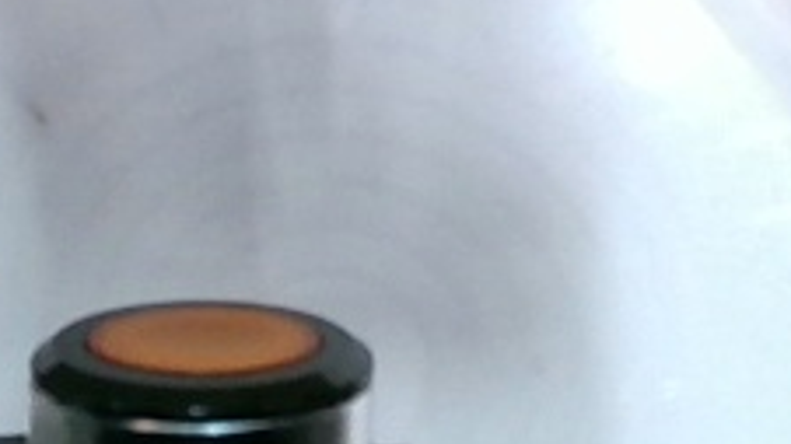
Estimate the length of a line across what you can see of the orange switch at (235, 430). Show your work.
True span: about 3.4 cm
Endpoints: (29, 413), (364, 441)
Span in pixels = sqrt((364 - 29)^2 + (441 - 413)^2) = 336 px
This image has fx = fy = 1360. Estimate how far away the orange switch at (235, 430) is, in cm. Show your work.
Depth = focal length * true span / span in pixels = 1360 * 3.4 / 336 = 13.8 cm
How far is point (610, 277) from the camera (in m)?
0.19
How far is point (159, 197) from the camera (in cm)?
19.5
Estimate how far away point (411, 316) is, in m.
0.20
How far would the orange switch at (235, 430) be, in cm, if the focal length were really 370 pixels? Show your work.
Depth = focal length * true span / span in pixels = 370 * 3.4 / 336 = 3.7 cm
